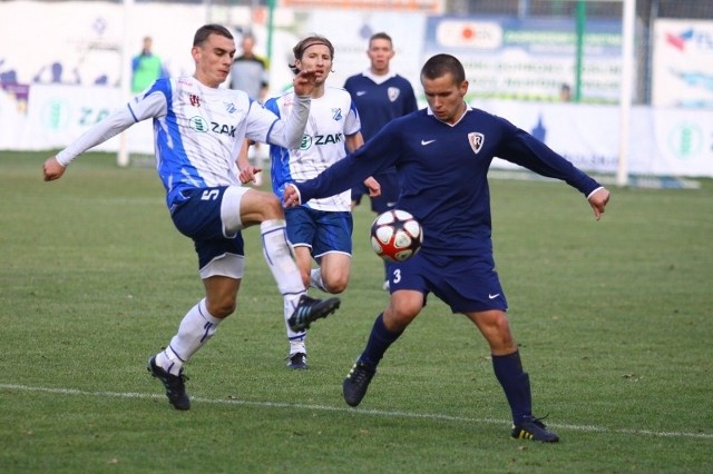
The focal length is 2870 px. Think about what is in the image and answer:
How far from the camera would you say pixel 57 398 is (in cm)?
1603

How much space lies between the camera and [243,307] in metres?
25.0

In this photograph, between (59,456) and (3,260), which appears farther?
(3,260)

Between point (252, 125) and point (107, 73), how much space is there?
178 feet

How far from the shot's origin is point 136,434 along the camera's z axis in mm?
14414

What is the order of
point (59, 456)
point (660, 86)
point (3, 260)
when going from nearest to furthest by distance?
1. point (59, 456)
2. point (3, 260)
3. point (660, 86)

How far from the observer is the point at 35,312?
906 inches

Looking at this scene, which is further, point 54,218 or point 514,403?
point 54,218

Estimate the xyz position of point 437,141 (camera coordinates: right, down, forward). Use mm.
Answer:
(429, -506, 15250)

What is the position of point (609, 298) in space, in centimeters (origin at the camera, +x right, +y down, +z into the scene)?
(243, 59, 2756)

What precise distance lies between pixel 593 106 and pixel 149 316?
33.9 m

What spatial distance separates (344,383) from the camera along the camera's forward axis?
52.9ft

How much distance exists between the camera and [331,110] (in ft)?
68.5

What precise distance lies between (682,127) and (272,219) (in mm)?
41970

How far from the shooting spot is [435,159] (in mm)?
15242

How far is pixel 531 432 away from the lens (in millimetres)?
14805

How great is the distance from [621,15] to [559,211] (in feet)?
69.1

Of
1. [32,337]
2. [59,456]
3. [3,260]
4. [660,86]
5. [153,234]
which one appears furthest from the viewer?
[660,86]

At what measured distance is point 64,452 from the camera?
13469 mm

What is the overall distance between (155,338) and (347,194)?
68.9 inches

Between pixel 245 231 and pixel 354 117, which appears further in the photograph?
pixel 245 231

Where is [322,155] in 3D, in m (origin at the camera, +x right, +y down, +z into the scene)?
(-0.25, -0.59, 20.81)

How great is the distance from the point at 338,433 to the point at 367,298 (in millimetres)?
11643
